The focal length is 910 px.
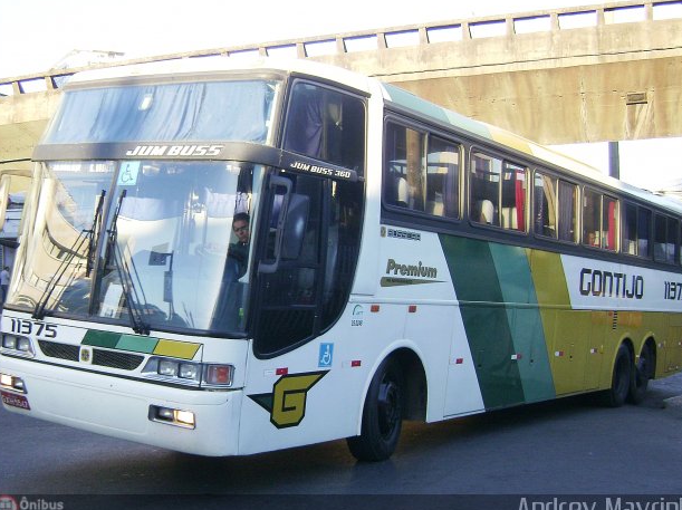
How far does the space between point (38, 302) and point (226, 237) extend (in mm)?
1732

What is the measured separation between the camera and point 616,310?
13544mm

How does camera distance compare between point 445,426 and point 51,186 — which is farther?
point 445,426

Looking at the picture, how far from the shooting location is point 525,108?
73.1 feet

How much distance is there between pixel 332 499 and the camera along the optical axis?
6828 millimetres

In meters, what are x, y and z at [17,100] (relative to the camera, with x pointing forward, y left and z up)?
(26.58, 9.50, 4.52)

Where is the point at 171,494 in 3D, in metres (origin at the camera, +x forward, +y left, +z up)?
(6.86, 1.28, -1.82)

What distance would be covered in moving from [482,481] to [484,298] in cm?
257

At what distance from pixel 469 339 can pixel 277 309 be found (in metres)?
3.38

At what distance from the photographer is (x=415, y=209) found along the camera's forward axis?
27.8 ft

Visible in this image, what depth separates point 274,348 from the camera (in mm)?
6641

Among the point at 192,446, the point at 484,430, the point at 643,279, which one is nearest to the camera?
the point at 192,446

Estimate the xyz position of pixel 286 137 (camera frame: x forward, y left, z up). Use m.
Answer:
(6.79, 0.41, 0.88)

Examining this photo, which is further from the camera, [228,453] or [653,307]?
[653,307]

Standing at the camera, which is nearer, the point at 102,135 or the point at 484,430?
the point at 102,135

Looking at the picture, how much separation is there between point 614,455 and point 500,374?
152cm

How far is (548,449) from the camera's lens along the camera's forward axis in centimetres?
957

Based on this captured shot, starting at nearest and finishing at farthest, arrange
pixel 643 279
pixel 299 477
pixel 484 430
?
1. pixel 299 477
2. pixel 484 430
3. pixel 643 279

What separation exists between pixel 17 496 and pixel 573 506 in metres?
4.16

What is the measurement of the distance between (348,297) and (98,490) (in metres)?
2.47

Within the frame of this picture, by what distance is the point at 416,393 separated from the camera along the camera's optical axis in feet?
28.3

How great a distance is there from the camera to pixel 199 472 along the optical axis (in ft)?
25.2

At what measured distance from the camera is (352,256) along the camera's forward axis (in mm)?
7551
